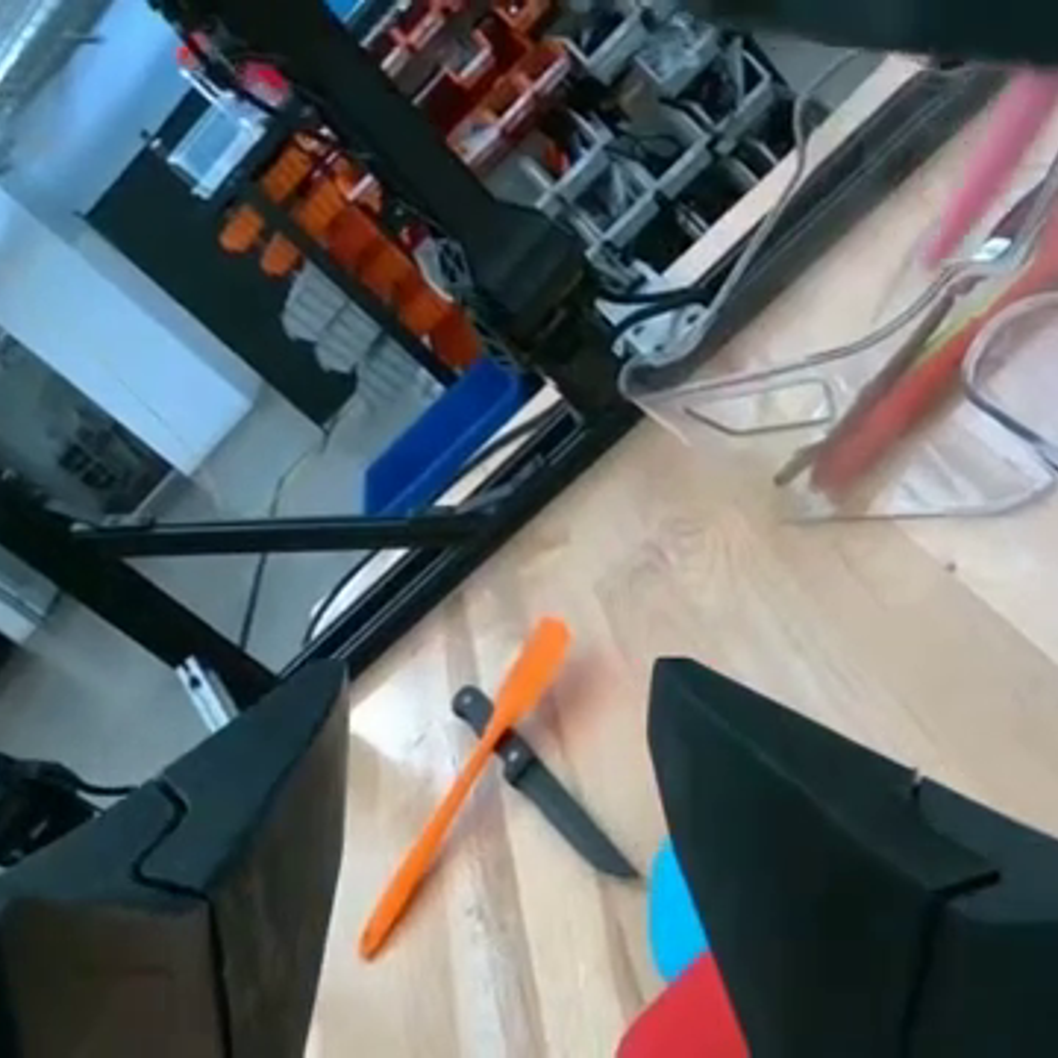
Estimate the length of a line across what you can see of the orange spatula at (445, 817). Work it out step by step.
Actual span: about 20.8 cm
Edges: (362, 956), (562, 623)
Apparent span = sqrt((562 - 362)^2 + (956 - 623)^2) = 388 px
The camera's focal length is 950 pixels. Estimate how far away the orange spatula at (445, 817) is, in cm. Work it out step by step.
Distance = focal length * actual span / apparent span = 950 * 20.8 / 388 = 50.9 cm
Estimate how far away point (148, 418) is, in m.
5.254
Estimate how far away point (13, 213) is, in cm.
486.5
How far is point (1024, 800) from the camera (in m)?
0.294
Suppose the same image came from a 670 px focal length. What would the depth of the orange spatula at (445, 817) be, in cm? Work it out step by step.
Distance = focal length * actual span / apparent span = 670 * 20.8 / 388 = 35.9 cm
